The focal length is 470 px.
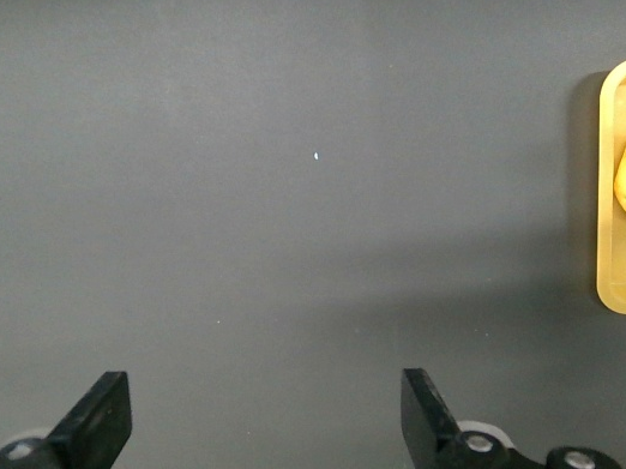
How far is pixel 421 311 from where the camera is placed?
1.750ft

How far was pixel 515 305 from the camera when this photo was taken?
532mm

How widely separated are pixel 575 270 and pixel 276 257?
332 mm

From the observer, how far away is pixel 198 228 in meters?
0.516

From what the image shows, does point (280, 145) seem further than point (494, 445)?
Yes

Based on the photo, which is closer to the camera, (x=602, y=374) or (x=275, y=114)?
(x=275, y=114)

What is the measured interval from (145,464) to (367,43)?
1.832ft

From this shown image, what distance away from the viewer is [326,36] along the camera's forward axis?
47.8 cm

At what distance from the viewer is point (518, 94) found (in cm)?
48.8

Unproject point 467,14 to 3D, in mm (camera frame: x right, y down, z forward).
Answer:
(157, -225, 474)

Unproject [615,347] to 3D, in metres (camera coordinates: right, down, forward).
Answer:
(0.344, 0.128, 0.540)

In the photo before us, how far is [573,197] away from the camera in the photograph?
0.508 metres

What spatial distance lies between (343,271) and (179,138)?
23.3 centimetres

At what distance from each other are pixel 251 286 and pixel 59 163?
253 millimetres

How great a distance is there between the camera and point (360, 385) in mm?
550

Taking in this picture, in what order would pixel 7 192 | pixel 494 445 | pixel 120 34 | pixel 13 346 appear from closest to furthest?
pixel 494 445
pixel 120 34
pixel 7 192
pixel 13 346

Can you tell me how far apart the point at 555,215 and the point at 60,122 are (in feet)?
1.804

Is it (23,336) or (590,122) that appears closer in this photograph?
(590,122)

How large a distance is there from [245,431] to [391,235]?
0.294 metres

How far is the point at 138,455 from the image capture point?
1.865 feet

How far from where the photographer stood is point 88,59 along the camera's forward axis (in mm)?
481

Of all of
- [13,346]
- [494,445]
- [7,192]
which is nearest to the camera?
[494,445]

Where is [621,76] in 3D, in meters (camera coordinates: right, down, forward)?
(0.300, -0.154, 0.457)
